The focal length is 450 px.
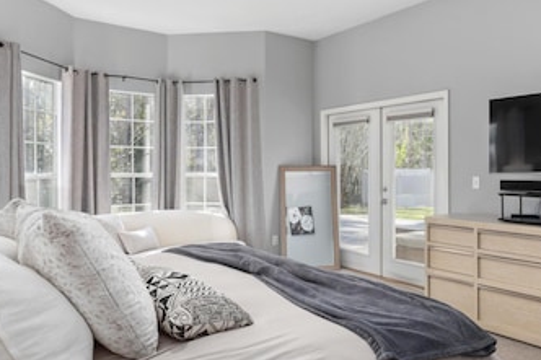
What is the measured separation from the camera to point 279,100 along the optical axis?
5343 mm

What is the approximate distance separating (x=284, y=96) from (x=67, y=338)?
4.46 meters

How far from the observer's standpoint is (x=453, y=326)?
149 centimetres

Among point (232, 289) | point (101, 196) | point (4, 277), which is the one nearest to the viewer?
point (4, 277)

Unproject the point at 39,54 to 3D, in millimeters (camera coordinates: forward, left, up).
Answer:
(4432, 2145, 1182)

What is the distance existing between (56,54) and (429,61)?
366cm

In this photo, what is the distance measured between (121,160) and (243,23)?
2.02 meters

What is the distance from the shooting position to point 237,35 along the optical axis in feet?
17.3

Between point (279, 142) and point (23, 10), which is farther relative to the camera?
point (279, 142)

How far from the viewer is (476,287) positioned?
10.8 ft

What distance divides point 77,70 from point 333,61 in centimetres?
277

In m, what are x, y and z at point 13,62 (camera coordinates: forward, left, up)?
(3.96, 2.12, 0.98)

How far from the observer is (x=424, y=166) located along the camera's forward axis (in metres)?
4.36

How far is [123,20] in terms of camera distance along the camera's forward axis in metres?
4.93

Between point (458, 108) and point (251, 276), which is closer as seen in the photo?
point (251, 276)

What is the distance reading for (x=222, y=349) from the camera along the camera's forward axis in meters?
1.37

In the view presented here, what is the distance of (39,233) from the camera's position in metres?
1.37

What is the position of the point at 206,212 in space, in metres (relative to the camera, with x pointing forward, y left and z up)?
(4.90, 0.67, -0.34)

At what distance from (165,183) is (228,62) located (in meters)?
1.56

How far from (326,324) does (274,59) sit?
4.24 meters

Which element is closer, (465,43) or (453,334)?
(453,334)

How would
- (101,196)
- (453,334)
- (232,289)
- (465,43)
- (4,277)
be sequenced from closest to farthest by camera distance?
(4,277) → (453,334) → (232,289) → (465,43) → (101,196)

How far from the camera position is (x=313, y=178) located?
5.36 m
